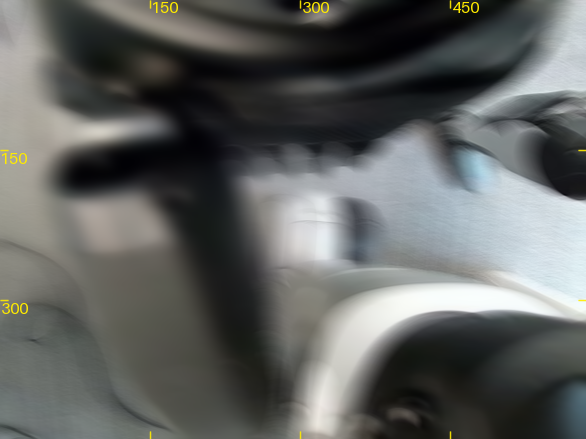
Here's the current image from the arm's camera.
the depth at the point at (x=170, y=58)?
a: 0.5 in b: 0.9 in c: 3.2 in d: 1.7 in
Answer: d
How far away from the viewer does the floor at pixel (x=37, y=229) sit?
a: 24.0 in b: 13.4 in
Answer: a
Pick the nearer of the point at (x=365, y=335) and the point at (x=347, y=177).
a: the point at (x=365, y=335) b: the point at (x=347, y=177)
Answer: a
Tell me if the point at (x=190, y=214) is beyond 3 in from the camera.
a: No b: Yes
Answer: a
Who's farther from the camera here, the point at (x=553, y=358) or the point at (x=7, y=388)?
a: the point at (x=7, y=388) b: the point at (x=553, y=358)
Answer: a
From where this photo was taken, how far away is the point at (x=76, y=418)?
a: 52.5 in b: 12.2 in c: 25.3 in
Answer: c
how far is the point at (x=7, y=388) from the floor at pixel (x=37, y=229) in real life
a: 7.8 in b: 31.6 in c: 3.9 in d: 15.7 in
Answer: d
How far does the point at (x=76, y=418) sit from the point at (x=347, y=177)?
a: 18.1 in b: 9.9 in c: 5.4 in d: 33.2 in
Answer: d
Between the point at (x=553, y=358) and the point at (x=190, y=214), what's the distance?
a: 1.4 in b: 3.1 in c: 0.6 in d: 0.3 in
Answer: b
